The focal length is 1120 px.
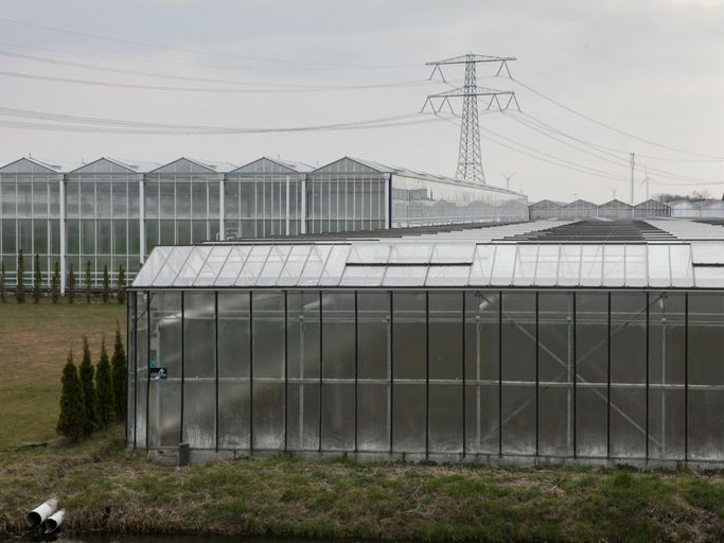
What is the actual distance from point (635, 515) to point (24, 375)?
75.3 ft

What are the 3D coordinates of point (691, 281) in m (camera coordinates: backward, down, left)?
(-24.67, 0.22, -7.24)

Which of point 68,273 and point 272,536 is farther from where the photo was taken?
point 68,273

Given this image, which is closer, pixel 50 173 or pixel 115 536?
pixel 115 536

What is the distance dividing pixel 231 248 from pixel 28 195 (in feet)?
137

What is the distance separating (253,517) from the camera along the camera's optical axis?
22330 mm

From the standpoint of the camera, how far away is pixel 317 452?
2527 centimetres

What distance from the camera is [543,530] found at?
70.5 feet

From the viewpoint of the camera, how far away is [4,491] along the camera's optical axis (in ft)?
76.8

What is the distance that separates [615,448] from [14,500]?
1280 cm

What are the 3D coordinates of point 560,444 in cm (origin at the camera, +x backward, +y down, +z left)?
(-2449, 379, -433)

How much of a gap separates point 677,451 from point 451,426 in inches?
192

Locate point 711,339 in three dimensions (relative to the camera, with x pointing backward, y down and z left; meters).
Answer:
(-24.22, 1.47, -7.54)

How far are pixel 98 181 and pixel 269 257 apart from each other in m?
41.1

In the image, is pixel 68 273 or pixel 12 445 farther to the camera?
pixel 68 273

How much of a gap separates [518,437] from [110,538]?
8966 mm

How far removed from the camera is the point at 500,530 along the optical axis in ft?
70.8

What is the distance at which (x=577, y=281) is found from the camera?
25.1 meters

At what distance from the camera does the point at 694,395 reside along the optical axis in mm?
24155

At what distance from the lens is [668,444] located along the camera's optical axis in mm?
24193

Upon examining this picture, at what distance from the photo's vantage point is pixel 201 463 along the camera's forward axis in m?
25.2

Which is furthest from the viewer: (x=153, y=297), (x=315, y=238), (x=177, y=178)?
(x=177, y=178)

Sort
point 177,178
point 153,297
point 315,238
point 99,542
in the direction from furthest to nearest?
1. point 177,178
2. point 315,238
3. point 153,297
4. point 99,542
